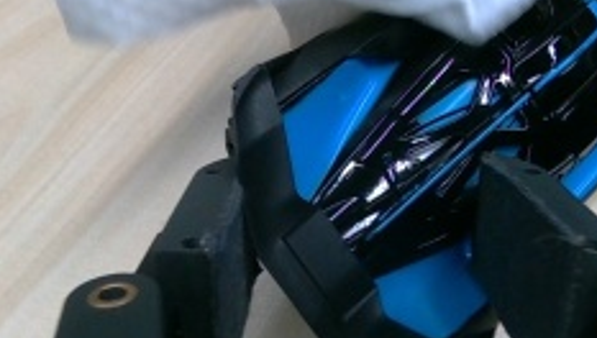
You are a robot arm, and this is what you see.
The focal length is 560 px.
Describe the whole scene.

Two dark gripper jaws sit on either side of a shiny object with angular patterns and a thick matte rim. Something pale and soft-looking, perhaps cloth or paper, covers part of the top edge. Underneath is a light surface with a wood-like grain.

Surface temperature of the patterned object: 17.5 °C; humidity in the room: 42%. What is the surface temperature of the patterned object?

17.5 °C

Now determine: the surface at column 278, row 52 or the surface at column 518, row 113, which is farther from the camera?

the surface at column 278, row 52

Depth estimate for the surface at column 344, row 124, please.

93 mm

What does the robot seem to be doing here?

It seems to be gripping, or getting ready to grip, a glossy object between its two dark jaws.

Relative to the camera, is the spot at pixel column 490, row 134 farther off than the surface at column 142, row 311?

yes

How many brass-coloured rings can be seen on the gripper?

There is one brass-coloured ring, at the lower left.

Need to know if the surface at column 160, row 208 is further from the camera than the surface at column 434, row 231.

yes

